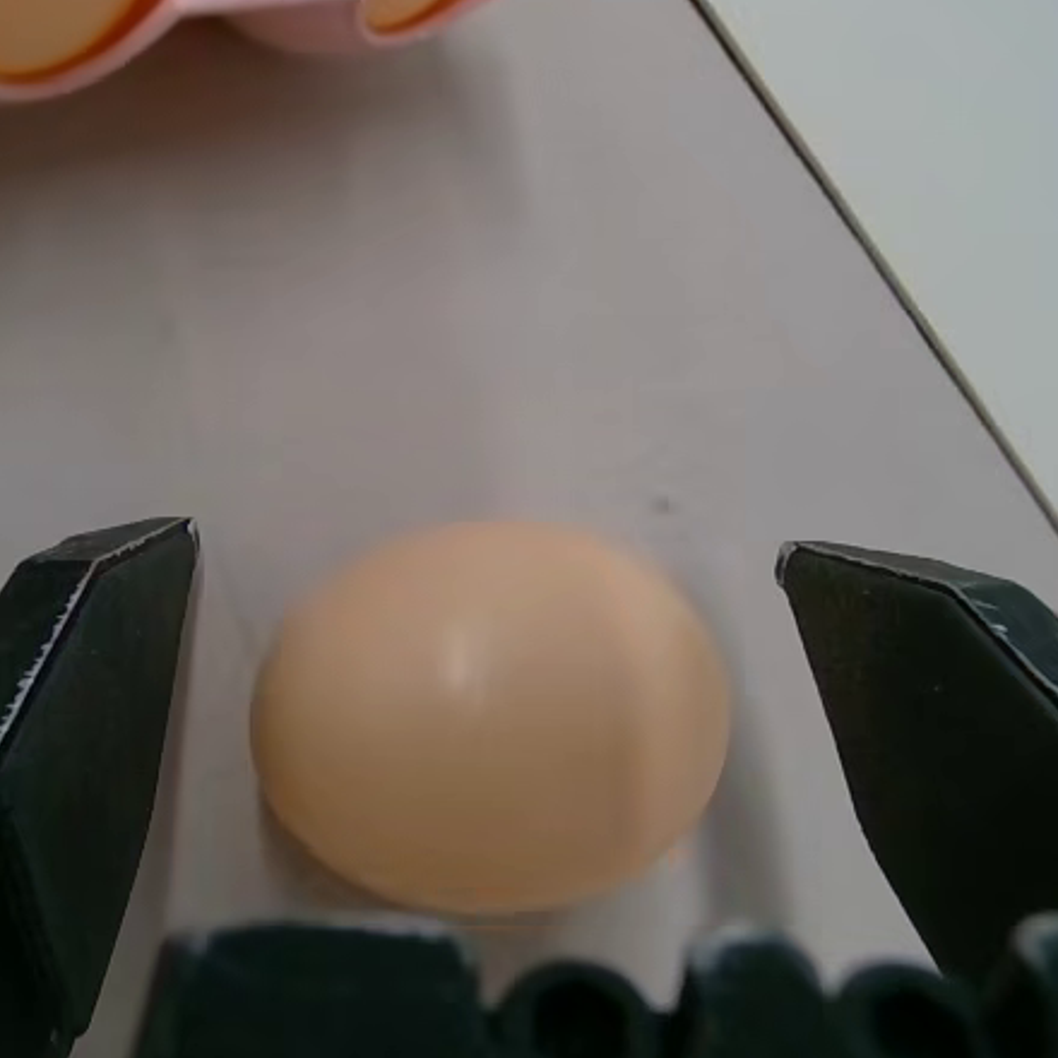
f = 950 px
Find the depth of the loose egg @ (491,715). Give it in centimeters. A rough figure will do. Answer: 8 cm
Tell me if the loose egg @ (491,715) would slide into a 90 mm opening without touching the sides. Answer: Yes
